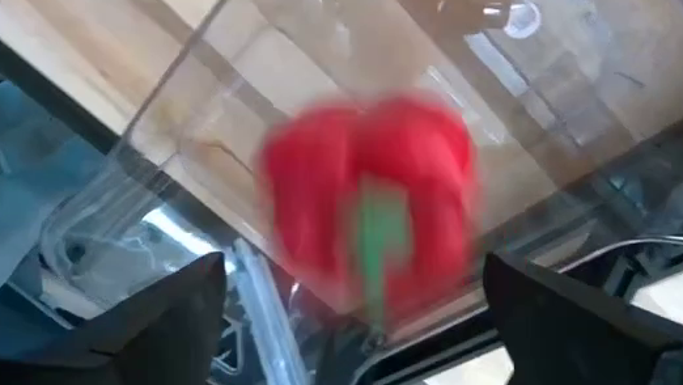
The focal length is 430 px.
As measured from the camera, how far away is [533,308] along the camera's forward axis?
87mm

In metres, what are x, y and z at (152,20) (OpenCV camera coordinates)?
(-0.105, -0.095, 0.231)

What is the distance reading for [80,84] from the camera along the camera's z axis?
0.846 feet

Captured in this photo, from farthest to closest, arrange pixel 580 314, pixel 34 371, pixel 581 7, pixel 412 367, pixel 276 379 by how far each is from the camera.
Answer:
pixel 412 367
pixel 276 379
pixel 581 7
pixel 580 314
pixel 34 371

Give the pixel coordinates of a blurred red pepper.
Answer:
(369, 210)

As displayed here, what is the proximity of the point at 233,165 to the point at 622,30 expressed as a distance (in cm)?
22.4

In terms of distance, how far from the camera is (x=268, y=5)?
0.22 m

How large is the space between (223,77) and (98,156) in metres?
0.12

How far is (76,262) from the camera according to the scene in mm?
197

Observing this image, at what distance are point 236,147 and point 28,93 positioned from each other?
0.14m

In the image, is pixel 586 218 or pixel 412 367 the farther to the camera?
pixel 412 367

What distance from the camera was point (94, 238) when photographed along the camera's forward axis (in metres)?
0.20

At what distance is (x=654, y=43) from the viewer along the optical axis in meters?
0.21

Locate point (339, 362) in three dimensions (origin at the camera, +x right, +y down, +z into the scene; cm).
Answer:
(-0.2, 11.1, 27.8)

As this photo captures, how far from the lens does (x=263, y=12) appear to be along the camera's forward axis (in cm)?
22.3

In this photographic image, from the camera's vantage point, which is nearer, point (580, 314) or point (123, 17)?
point (580, 314)

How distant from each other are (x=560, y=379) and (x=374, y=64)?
0.18 m

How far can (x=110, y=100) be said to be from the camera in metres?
0.26
